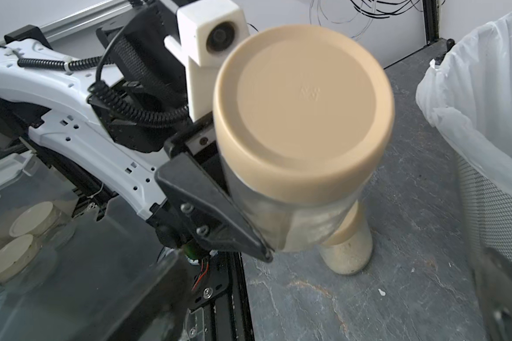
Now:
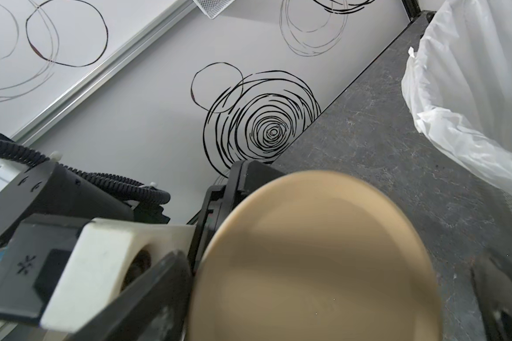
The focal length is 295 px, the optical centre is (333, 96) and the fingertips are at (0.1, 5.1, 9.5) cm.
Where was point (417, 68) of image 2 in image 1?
[439, 74]
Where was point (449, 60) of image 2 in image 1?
[465, 77]
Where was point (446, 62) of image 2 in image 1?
[463, 78]
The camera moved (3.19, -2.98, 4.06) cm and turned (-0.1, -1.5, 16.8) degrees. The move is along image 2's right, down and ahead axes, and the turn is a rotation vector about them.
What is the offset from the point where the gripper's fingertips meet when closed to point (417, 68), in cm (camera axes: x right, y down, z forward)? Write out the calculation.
Same point in image 1: (439, 74)
Lens distortion: small
With the camera's turn undone = (439, 74) rotated by (0.1, 1.5, -16.8) degrees = (437, 42)
Parallax in y = 42 - 68 = -26 px
Pixels from centre = 42 - 96 = -54 px
Depth = (focal length * move down - pixels from centre * move ahead) / parallax = (295 * (-2.98) - (-54) * 4.06) / (-26) = (-879.1 - (-219.24)) / (-26) = -659.86 / (-26) = 25.4 cm
Right of the camera = (x - centre x) * depth / focal length = (417 - 333) * 25.4 / 295 = 7.2 cm
Down from the camera = (y - centre y) * depth / focal length = (68 - 96) * 25.4 / 295 = -2.4 cm
Offset = (right, down, depth) - fingertips = (7.2, -2.4, 25.4) - (0.1, 5.1, 9.5) = (7.1, -7.5, 15.9) cm
Is that point where the fingertips would close? no
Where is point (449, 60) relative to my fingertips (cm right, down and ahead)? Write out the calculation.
Same point in image 1: (465, 77)
Lens distortion: small
With the camera's turn undone = (465, 77) rotated by (0.1, 1.5, -16.8) degrees = (463, 37)
Parallax in y = 37 - 60 = -23 px
Pixels from centre = 37 - 96 = -59 px
Depth = (focal length * move down - pixels from centre * move ahead) / parallax = (295 * (-2.98) - (-59) * 4.06) / (-23) = (-879.1 - (-239.54)) / (-23) = -639.56 / (-23) = 27.8 cm
Right of the camera ≈ 10.9 cm
Down from the camera ≈ -3.2 cm
Offset = (right, down, depth) - fingertips = (10.9, -3.2, 27.8) - (0.1, 5.1, 9.5) = (10.8, -8.3, 18.3) cm
Is that point where the fingertips would close? no
